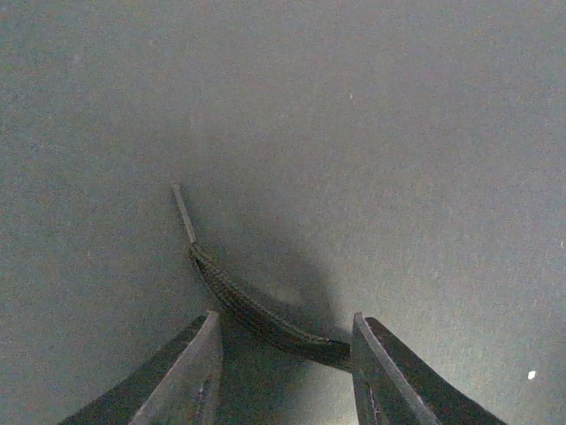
Query: am i right that the point at 525,341 is further from camera than the point at 193,267
Answer yes or no.
Result: Yes.
Query: Pick the farther one: the point at 370,158 or the point at 38,402.
Result: That would be the point at 370,158.
Query: What's the camera depth reading for the point at 23,27 (centimetres)?
Result: About 9.7 cm.
Query: Give me the direct distance from the point at 38,402 to the point at 23,27. Give it in centimetres.
Result: About 10.2 cm, straight-line.
Query: From the camera's point of view, is the point at 400,85 more than 16 cm away? Answer yes or no.
Result: No.
Query: Along the viewing direction, how far away is the point at 292,350 (centimetres)?
Result: Maybe 10.3 cm.
